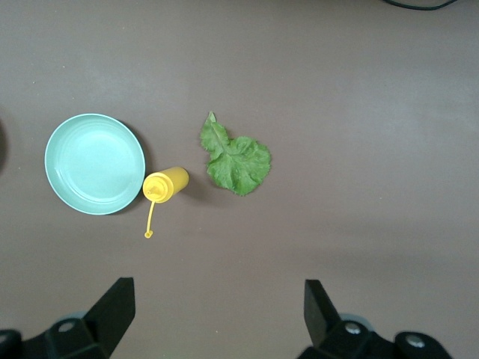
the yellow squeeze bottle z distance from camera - 17 inches.
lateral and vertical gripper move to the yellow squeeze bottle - 4 inches to the left and 1 inch up.
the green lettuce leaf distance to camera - 22 inches.
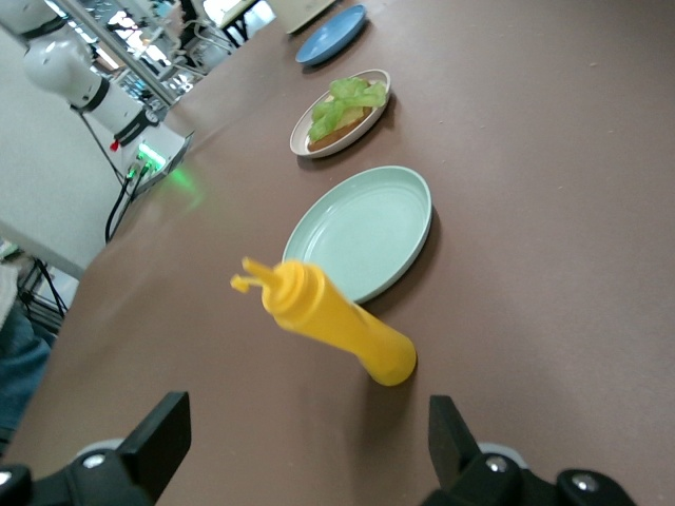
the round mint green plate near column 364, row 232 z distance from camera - 19 inches.
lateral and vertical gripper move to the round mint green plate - 2 inches to the right and 2 inches up.
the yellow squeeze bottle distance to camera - 10 inches.
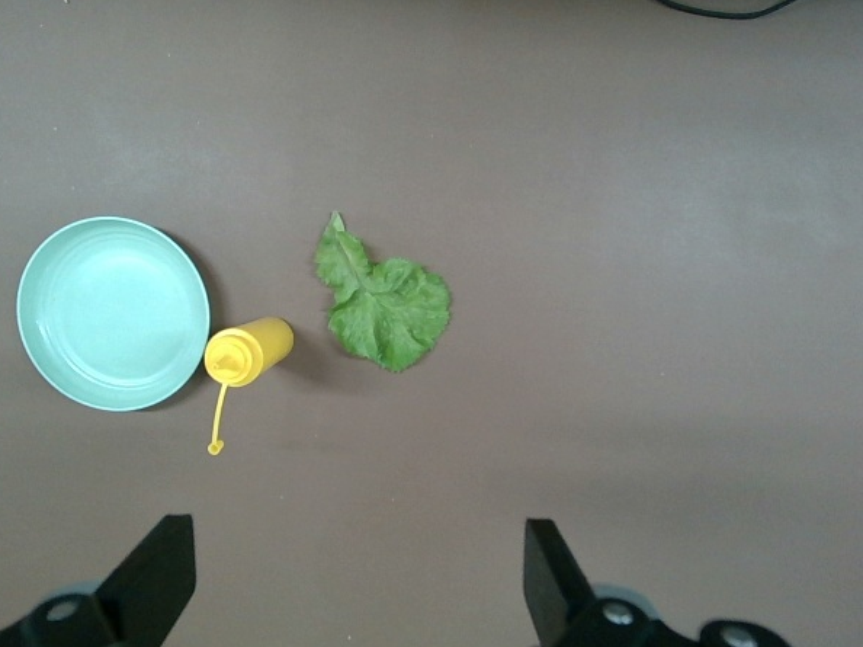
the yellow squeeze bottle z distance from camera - 17 inches.
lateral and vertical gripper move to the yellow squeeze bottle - 4 inches to the left and 0 inches up.
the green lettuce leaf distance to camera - 23 inches.
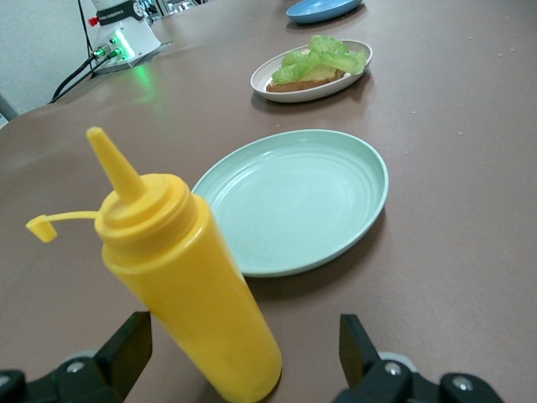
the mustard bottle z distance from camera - 4 inches.
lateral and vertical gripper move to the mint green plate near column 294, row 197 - 1 inch to the right and 2 inches up.
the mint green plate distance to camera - 13 inches.
